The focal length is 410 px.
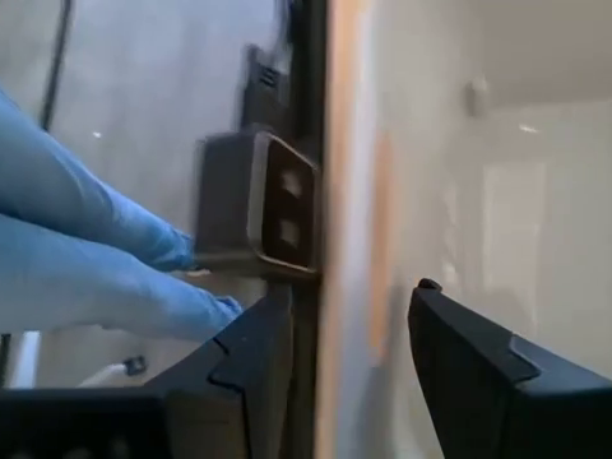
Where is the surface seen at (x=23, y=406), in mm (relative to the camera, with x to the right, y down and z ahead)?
(-24, 15, 35)

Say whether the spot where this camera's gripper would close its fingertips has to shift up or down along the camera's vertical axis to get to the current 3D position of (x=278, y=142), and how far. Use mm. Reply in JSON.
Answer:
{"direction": "up", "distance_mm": 49}

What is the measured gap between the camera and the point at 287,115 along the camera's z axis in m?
0.19

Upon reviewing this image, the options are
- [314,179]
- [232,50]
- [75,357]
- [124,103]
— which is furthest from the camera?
[124,103]

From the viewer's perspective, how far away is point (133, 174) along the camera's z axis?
4.350 feet

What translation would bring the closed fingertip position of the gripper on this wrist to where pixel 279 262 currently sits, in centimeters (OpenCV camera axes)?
(-2.1, -0.8, 3.2)

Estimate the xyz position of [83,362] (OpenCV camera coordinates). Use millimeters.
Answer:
(-609, 365, 1136)

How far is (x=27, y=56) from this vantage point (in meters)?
1.74

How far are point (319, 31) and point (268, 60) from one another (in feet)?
0.14

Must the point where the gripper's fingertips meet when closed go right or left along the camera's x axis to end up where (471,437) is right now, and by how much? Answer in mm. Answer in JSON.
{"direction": "right", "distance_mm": 17}

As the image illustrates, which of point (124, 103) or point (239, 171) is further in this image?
point (124, 103)

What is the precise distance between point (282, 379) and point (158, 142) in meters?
1.35

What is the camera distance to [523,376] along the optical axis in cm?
6.1

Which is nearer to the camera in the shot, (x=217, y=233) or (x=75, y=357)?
(x=217, y=233)

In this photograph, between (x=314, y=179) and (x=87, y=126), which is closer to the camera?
(x=314, y=179)

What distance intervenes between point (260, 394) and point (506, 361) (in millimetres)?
40

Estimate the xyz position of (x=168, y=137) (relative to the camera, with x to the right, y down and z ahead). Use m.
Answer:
(-0.428, -0.289, 1.304)

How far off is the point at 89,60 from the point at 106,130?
0.35 metres

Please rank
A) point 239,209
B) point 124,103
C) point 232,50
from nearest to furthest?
1. point 239,209
2. point 232,50
3. point 124,103

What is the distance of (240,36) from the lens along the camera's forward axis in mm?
1281

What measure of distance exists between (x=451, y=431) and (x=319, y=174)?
11.1 cm

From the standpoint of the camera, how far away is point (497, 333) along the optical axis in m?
0.08

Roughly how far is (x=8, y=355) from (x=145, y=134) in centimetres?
77.6

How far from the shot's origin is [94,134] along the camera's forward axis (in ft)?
4.75

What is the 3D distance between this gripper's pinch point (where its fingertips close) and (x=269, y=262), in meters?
0.04

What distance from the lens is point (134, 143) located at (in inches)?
53.38

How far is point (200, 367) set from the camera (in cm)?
6.4
